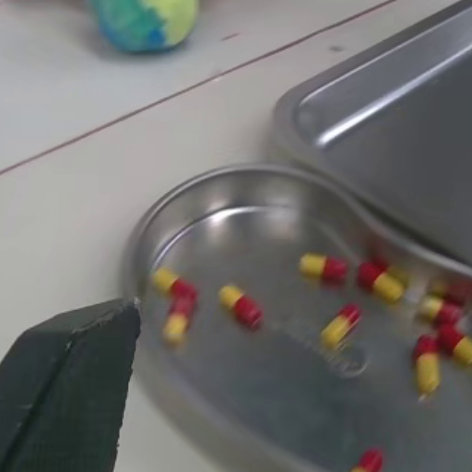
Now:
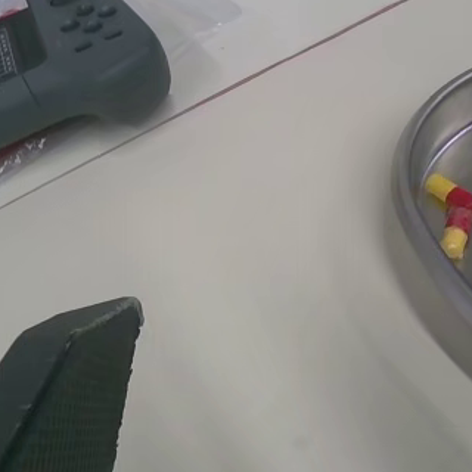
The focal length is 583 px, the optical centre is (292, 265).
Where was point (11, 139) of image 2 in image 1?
out of view
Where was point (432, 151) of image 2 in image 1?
[158, 249]
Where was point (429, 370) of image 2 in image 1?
[154, 440]
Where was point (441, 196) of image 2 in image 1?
[165, 288]
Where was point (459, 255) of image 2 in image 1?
[180, 339]
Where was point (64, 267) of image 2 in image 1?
out of view
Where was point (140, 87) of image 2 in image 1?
out of view
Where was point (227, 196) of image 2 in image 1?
out of view
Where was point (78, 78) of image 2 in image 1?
out of view
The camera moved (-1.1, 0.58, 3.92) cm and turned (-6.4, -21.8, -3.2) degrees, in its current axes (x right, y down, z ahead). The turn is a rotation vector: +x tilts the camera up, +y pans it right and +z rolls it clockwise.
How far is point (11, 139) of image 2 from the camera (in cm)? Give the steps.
Same point in image 1: out of view, so can't triangulate
Depth by eye ≈ 25.0 cm
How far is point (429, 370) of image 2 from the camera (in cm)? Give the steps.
Same point in image 1: (154, 440)
Lens distortion: small
With the camera's turn undone = (154, 440) rotated by (6.4, 21.8, 3.2) degrees = (372, 366)
Shift in x = 372 - 429 = -57 px
Pixels from centre = 372 - 292 = 80 px
Depth = (focal length × move right - pixels from centre × move ahead) / shift = (583 × (-1.1) - 80 × 3.92) / (-57) = (-641.3 - 313.6) / (-57) = -954.9 / (-57) = 16.8 cm
